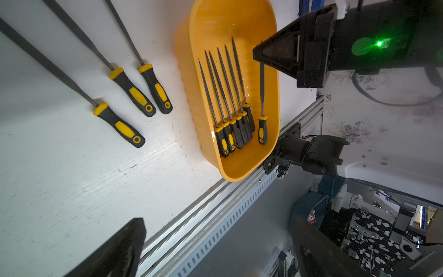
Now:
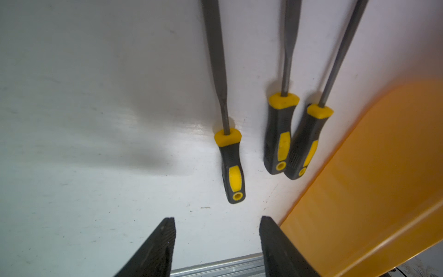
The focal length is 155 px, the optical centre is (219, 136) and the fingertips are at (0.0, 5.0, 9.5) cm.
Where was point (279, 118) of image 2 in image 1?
[120, 82]
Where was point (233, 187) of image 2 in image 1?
[128, 135]
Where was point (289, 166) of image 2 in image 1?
[158, 105]
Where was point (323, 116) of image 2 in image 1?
[146, 69]
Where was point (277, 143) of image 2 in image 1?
[132, 96]
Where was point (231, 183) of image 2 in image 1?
[124, 133]
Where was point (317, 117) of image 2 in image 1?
[142, 71]
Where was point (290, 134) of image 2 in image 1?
[137, 87]
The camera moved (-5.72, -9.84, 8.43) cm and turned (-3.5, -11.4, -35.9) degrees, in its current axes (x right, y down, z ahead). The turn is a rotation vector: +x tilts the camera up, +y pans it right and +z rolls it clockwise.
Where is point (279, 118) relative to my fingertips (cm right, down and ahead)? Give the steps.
In image 1: (120, 82)
Lens distortion: small
Without the rotation = (120, 82) rotated by (3.5, 11.4, 35.9) degrees = (204, 39)
Disparity in y = 39 − 118 = -79 px
Pixels from centre = 39 − 136 = -97 px
Depth = (focal length × move down − pixels from centre × move ahead) ÷ disparity = (155 × (-9.84) − (-97) × 8.43) ÷ (-79) = (-1525.2 − (-817.71)) ÷ (-79) = -707.49 ÷ (-79) = 9.0 cm
Right of the camera = (x − centre x) × depth ÷ focal length = (279 − 219) × 9.0 ÷ 155 = 3.5 cm
Down from the camera = (y − centre y) × depth ÷ focal length = (118 − 136) × 9.0 ÷ 155 = -1.0 cm
Offset = (right, down, depth) − fingertips = (3.5, -1.0, 9.0) − (0.0, 5.0, 9.5) = (3.5, -6.0, -0.5) cm
Between the fingers? no
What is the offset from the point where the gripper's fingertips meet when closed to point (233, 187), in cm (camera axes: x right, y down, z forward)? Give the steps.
In image 1: (128, 135)
Lens distortion: small
Without the rotation = (128, 135) rotated by (3.5, 11.4, 35.9) degrees = (182, 86)
Disparity in y = 86 − 187 = -101 px
Pixels from centre = 86 − 136 = -50 px
Depth = (focal length × move down − pixels from centre × move ahead) ÷ disparity = (155 × (-9.84) − (-50) × 8.43) ÷ (-101) = (-1525.2 − (-421.5)) ÷ (-101) = -1103.7 ÷ (-101) = 10.9 cm
Right of the camera ≈ 1.1 cm
Down from the camera ≈ 3.4 cm
Offset = (right, down, depth) − fingertips = (1.1, 3.4, 10.9) − (0.0, 5.0, 9.5) = (1.1, -1.6, 1.4) cm
Between the fingers? no
